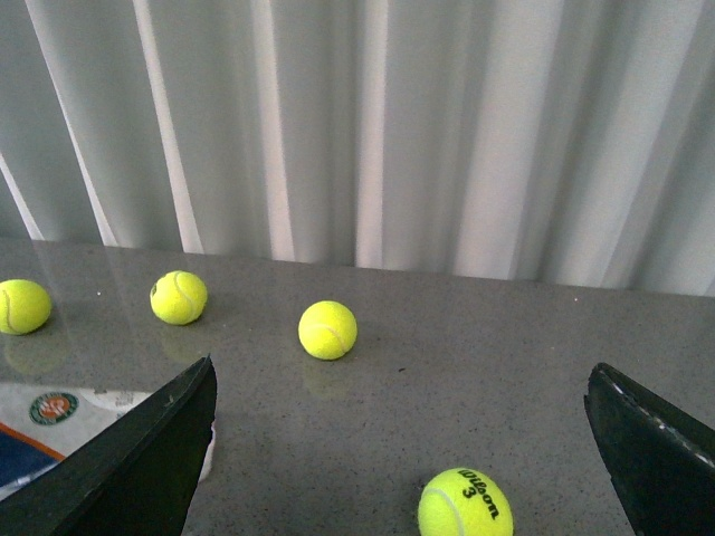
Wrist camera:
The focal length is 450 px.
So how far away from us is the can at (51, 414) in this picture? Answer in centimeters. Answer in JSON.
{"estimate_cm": 44.7}

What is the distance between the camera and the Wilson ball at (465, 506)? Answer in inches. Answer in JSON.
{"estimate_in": 11.8}

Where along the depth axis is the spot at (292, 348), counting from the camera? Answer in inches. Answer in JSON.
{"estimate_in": 21.5}

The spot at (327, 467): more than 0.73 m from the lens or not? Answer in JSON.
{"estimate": false}

